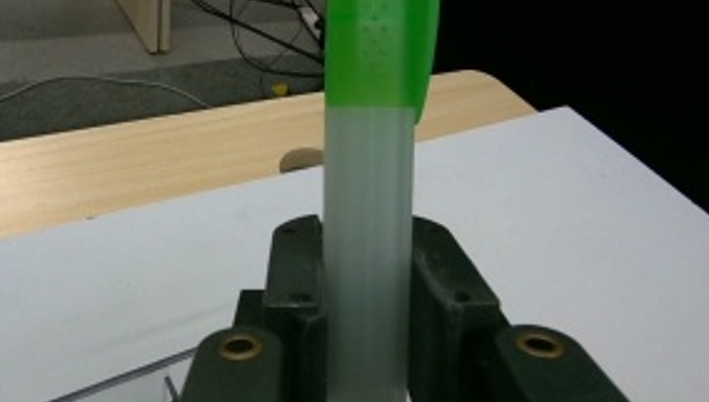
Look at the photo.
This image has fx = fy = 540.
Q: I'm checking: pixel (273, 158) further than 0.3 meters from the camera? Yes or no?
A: Yes.
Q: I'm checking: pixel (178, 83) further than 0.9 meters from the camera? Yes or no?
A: Yes.
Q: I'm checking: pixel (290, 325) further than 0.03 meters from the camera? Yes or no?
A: Yes.
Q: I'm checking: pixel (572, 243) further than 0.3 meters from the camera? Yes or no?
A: Yes.
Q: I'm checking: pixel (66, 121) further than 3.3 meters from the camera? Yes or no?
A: No.
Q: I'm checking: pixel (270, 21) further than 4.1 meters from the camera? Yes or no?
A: No.
